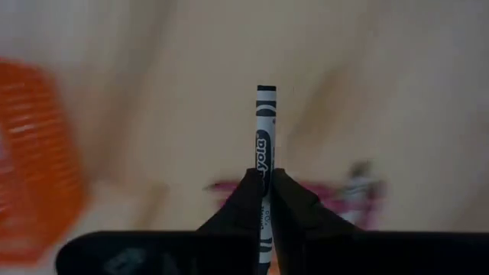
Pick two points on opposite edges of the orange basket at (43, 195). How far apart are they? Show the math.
Physical size ~ 13.3 cm
Opposite edges: (43, 72), (43, 251)
Apparent size = 251 - 72 = 179 px
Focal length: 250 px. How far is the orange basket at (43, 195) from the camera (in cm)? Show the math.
Distance = focal length * physical size / apparent size = 250 * 13.3 / 179 = 18.6 cm
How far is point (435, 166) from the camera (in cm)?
16.3
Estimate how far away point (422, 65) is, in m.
0.150
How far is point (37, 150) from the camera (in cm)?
17.5
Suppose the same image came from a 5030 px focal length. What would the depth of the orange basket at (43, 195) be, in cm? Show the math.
Distance = focal length * physical size / apparent size = 5030 * 13.3 / 179 = 373.7 cm
